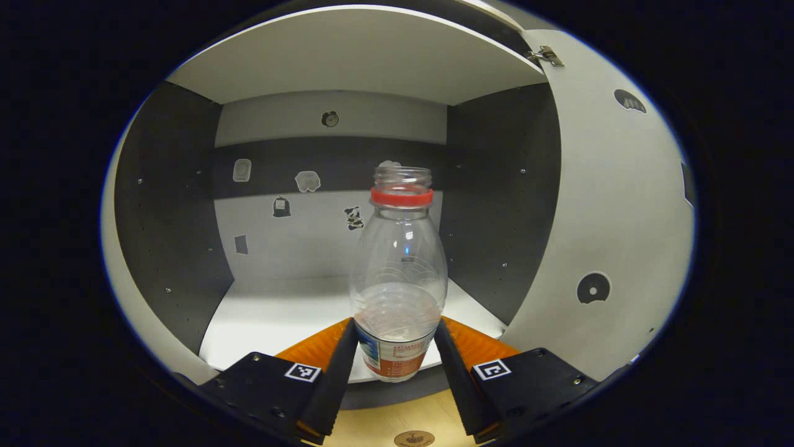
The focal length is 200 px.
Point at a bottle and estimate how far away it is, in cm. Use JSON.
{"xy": [398, 275], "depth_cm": 10.2}
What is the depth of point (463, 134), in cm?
33.7
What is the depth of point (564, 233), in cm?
16.7
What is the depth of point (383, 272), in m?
0.104
